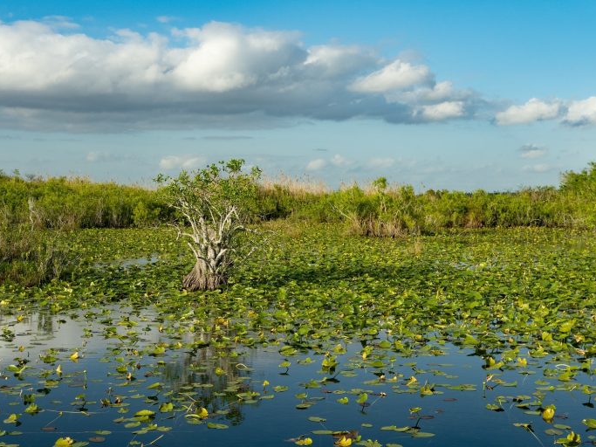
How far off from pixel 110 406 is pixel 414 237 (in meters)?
18.0

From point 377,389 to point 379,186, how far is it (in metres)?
19.6

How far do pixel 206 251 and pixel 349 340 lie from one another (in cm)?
538

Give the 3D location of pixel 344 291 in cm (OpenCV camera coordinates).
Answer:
(87, 126, 1208)

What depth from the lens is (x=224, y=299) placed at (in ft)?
38.7

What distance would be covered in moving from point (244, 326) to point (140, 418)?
143 inches

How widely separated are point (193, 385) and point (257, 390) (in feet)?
2.25

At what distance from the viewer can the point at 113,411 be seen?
239 inches

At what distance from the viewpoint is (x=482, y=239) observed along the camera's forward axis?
23.0 meters

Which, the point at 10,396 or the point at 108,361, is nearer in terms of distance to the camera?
the point at 10,396

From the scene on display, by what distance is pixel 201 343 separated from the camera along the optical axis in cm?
851

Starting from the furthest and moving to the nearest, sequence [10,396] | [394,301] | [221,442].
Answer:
[394,301] → [10,396] → [221,442]

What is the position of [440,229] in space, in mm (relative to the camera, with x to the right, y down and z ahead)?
(5774, 231, 26185)

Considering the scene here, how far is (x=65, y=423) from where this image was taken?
5.77 metres

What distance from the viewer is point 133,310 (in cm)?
1100

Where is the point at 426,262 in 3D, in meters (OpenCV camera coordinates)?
(3.27, 0.99, 16.43)

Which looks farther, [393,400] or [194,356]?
[194,356]

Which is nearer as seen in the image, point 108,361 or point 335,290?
point 108,361

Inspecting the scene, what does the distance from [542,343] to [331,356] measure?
2.85 metres

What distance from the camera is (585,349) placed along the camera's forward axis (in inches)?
322

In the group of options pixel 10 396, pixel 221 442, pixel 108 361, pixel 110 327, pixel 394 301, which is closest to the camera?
pixel 221 442

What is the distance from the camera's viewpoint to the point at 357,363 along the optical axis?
7.53m

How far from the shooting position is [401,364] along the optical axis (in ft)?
24.7
